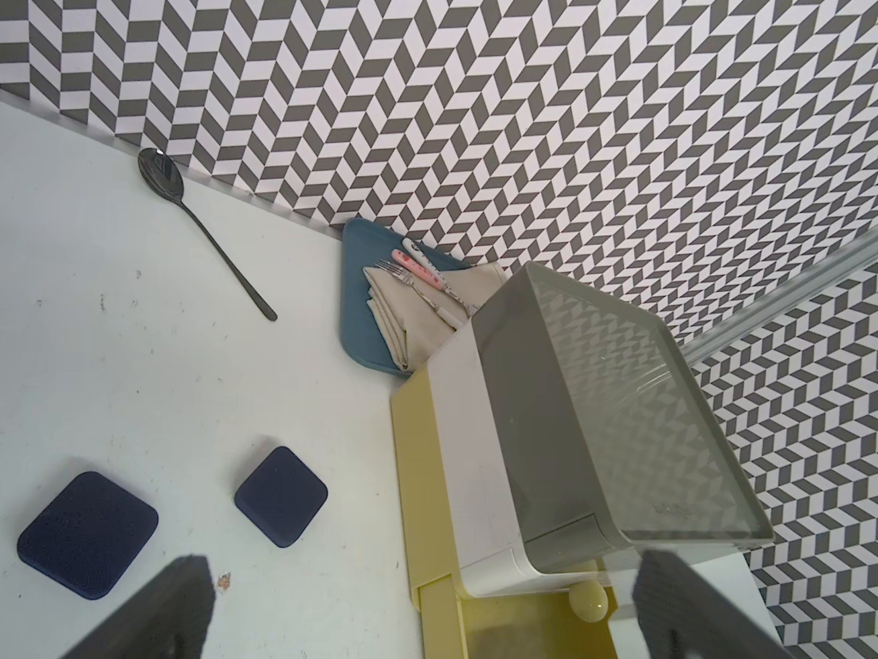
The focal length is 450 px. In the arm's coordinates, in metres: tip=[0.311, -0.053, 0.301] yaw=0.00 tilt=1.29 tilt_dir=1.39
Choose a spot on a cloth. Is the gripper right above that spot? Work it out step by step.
Cloth: pixel (415, 332)
Going straight down, the gripper lands: below the picture
Offset right in the picture ~ 0.165 m
Offset up in the picture ~ 0.314 m
Picture right, in the arm's axes = (cos(yaw), sin(yaw)) = (cos(0.00), sin(0.00)) = (1.000, 0.000)
Picture up, in the arm's axes = (-sin(yaw), cos(yaw)) = (0.000, 1.000)
Move = offset right * picture right + offset up * picture up = 0.165 * (1.000, 0.000) + 0.314 * (0.000, 1.000) = (0.165, 0.314) m
Goal = tip + move = (0.311, -0.053) + (0.165, 0.314) = (0.476, 0.261) m
Distance to move = sqrt(0.165**2 + 0.314**2) = 0.355 m
Lined up (within 0.02 m)? 0.355 >= 0.02, so no
